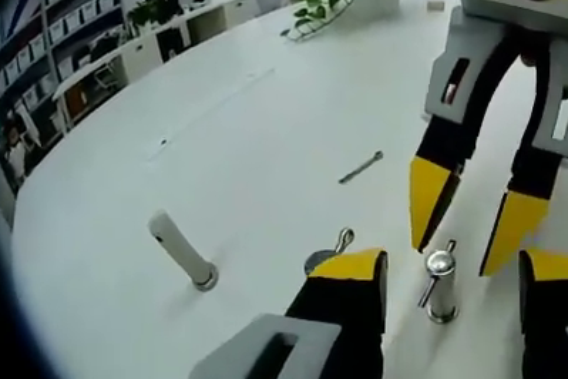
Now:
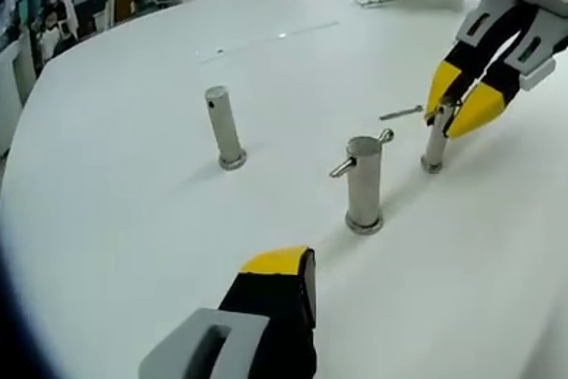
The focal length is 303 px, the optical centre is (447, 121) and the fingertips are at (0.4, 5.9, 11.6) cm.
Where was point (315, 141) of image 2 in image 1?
[285, 228]
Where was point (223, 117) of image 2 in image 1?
[178, 242]
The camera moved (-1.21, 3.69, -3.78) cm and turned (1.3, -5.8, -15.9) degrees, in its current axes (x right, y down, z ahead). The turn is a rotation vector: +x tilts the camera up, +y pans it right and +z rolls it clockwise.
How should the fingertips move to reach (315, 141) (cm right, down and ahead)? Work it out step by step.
In image 1: (285, 228)
Lens distortion: too large to triangulate
Depth ≈ 25.0 cm
Right of the camera ≈ -11.7 cm
Down from the camera ≈ 1.8 cm
Offset = (right, down, depth) − fingertips = (-11.7, 1.8, 25.0) − (0.4, 5.9, 11.6) = (-12.1, -4.1, 13.4) cm
Between the fingers? no
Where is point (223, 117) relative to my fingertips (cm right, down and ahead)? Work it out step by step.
In image 1: (178, 242)
Lens distortion: too large to triangulate
Depth ≈ 17.9 cm
Right of the camera ≈ -16.6 cm
Down from the camera ≈ -0.3 cm
Offset = (right, down, depth) − fingertips = (-16.6, -0.3, 17.9) − (0.4, 5.9, 11.6) = (-17.0, -6.2, 6.3) cm
Between the fingers? no
